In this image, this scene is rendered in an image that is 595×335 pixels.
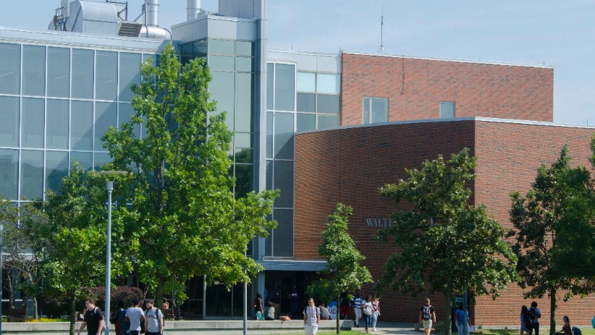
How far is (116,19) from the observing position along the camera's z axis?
53737 mm

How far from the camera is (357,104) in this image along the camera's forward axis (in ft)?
184

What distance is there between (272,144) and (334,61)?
628cm

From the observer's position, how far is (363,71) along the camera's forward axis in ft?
185

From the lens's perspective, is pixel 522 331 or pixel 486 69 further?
pixel 486 69

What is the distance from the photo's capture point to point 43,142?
4783cm

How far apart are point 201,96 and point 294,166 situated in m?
22.6

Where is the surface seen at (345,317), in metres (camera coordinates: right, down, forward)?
(2.24, 6.97, 46.75)

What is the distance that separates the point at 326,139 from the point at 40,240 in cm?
1842

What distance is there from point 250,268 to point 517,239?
1542 centimetres

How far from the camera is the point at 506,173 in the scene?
46.4m

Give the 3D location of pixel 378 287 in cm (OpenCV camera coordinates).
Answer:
(274, 404, 3383)

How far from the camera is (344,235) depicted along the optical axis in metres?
40.6

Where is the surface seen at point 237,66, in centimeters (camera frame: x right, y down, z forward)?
(-303, -511, 5089)

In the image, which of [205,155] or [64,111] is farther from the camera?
[64,111]

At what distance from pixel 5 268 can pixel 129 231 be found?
44.0 ft

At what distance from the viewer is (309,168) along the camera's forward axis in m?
52.3

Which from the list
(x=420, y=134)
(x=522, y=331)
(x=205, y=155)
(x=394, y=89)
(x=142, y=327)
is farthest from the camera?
(x=394, y=89)

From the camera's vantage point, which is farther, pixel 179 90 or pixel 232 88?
pixel 232 88

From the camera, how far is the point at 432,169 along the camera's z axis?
34083 mm

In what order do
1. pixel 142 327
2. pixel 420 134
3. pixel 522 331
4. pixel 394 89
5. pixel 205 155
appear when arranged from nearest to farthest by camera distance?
pixel 142 327, pixel 205 155, pixel 522 331, pixel 420 134, pixel 394 89

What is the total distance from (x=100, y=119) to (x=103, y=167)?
1933cm

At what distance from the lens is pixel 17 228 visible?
39.4 m
